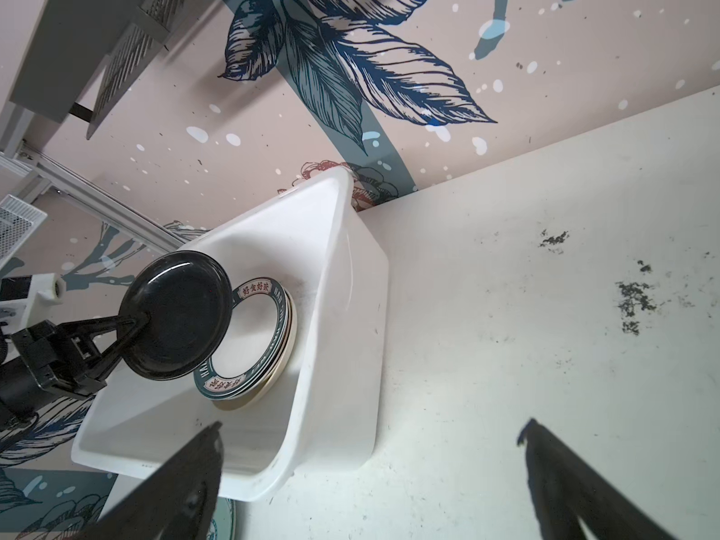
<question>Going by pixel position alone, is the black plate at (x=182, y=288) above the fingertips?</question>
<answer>Yes.</answer>
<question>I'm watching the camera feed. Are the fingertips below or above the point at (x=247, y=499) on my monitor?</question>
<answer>Above.</answer>
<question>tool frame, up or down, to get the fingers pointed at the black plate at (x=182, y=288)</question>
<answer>Down.</answer>
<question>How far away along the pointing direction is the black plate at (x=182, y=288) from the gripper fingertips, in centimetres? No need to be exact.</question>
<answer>29 cm.</answer>
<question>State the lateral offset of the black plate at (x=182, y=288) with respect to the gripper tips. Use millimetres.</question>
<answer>250 mm left.</answer>
